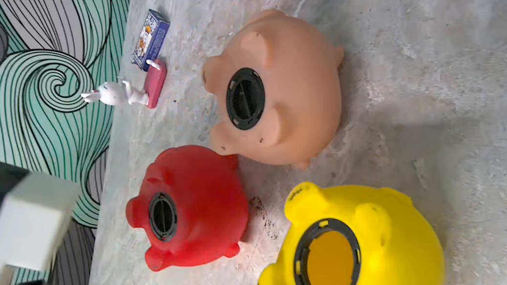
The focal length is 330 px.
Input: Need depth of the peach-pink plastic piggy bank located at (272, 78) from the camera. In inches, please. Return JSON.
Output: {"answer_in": 9.1}
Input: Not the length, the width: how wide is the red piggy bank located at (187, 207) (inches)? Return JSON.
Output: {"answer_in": 4.6}
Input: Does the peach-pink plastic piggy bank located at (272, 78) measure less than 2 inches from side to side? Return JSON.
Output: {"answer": false}
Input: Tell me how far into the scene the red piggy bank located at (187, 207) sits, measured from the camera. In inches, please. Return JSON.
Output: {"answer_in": 11.7}
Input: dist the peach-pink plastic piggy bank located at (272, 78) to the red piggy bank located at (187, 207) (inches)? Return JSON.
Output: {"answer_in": 5.5}
